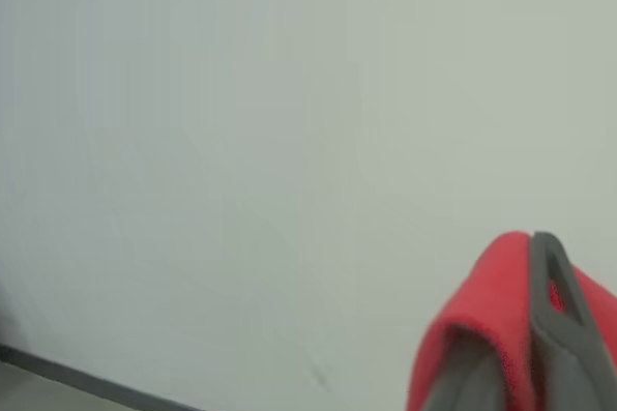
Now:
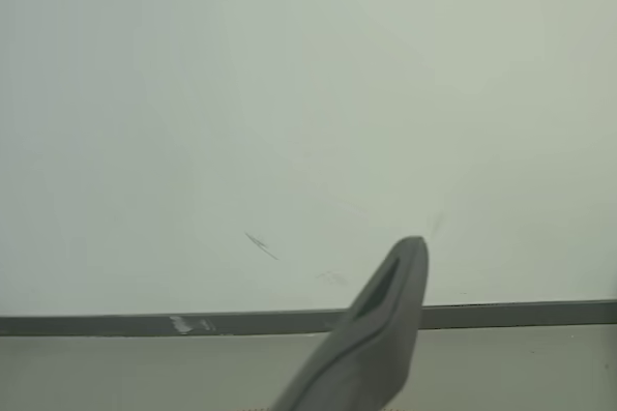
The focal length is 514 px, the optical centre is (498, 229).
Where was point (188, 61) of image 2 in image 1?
[311, 210]
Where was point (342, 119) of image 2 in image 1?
[431, 293]
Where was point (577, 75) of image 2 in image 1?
out of view
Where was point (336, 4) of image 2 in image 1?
[455, 198]
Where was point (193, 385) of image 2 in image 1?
out of view
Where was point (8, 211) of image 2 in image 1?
[118, 284]
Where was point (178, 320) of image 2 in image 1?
out of view
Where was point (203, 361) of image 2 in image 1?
out of view
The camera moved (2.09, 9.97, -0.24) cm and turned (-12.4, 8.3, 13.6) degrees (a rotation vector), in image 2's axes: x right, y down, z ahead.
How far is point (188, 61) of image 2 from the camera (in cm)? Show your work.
Match in image 1: (311, 210)
Lens distortion: small
Without the rotation = (311, 210) rotated by (12.4, -8.3, -13.6) degrees = (203, 151)
Shift in y = 151 - 61 = 90 px
Pixels from centre = 151 - 229 = -78 px
Depth = (focal length · move down - pixels from centre · move ahead) / shift = (514 · 9.97 - (-78) · (-0.24)) / 90 = (5124.58 - 18.72) / 90 = 5105.86 / 90 = 56.7 cm
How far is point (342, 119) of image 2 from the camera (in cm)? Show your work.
Match in image 1: (431, 293)
Lens distortion: small
Without the rotation = (431, 293) rotated by (12.4, -8.3, -13.6) degrees = (359, 206)
Shift in y = 206 - 119 = 87 px
Pixels from centre = 206 - 229 = -23 px
Depth = (focal length · move down - pixels from centre · move ahead) / shift = (514 · 9.97 - (-23) · (-0.24)) / 87 = (5124.58 - 5.52) / 87 = 5119.06 / 87 = 58.8 cm
